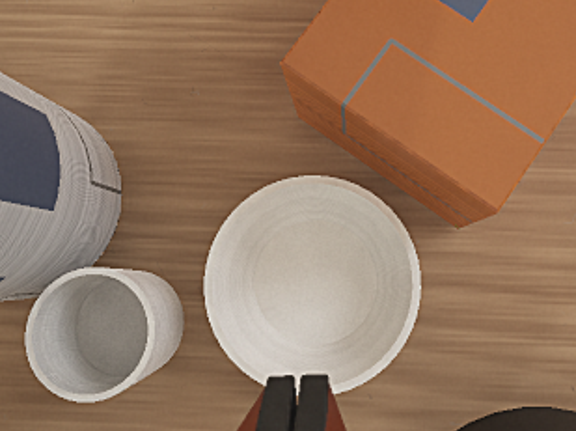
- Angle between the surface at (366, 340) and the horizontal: 56 degrees
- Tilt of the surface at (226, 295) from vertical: 32 degrees
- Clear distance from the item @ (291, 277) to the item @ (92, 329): 1.3 cm
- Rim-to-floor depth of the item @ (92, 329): 2.8 cm
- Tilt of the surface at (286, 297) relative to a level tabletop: 0 degrees
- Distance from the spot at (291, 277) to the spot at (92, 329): 7.4 cm
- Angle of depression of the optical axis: 82 degrees
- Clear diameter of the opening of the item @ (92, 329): 3.7 cm
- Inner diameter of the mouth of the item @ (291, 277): 6.8 cm
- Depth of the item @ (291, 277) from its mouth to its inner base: 1.8 cm
